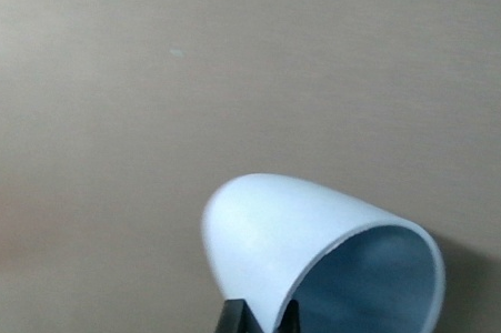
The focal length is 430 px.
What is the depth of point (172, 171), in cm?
33.0
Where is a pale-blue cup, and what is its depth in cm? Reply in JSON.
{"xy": [284, 238], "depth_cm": 15.1}
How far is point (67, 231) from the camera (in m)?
0.449
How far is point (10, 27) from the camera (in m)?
0.582
